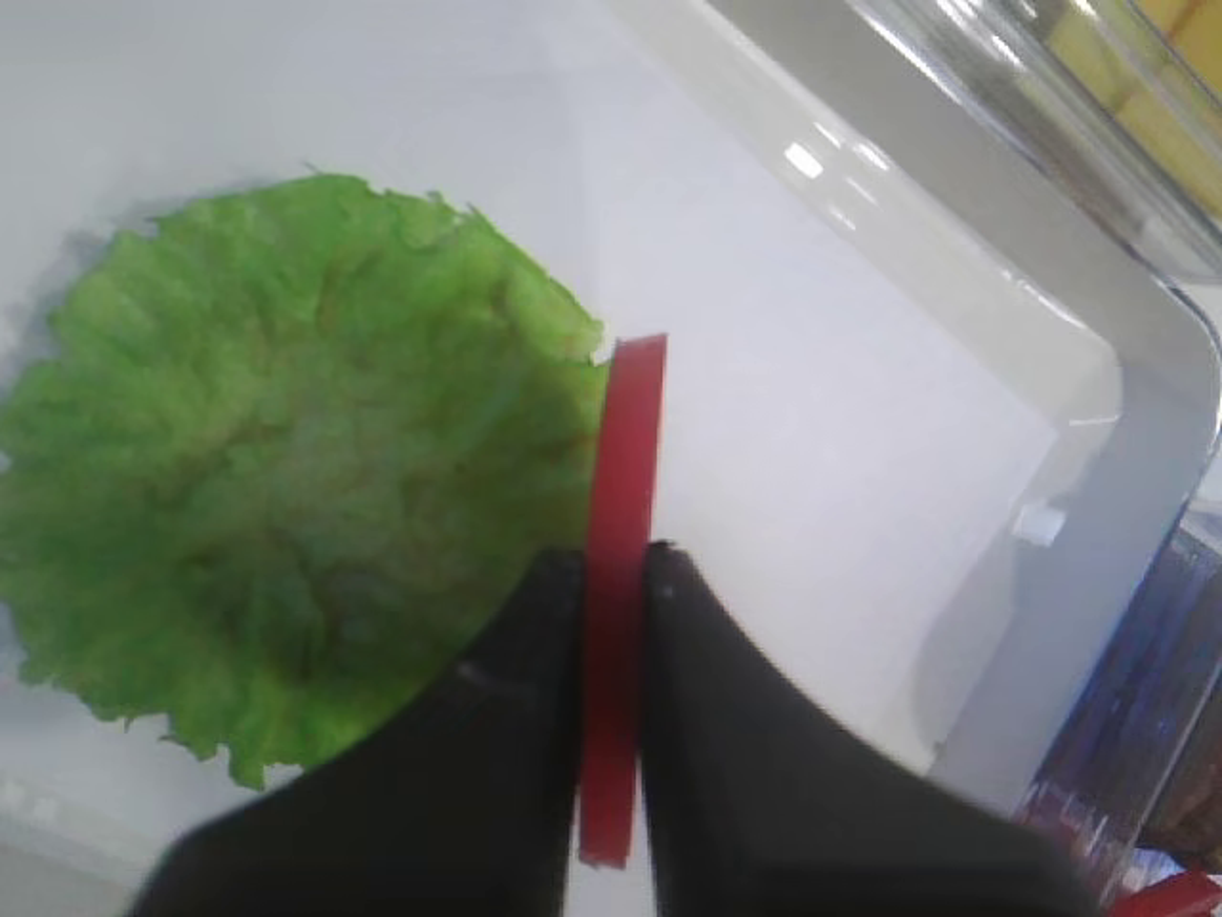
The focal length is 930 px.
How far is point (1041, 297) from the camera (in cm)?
25.8
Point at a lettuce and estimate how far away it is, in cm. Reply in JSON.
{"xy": [287, 516], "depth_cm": 18.0}
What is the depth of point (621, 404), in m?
0.13
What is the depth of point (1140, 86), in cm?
20.2
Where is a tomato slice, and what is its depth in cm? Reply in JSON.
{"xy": [623, 574], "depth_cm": 11.5}
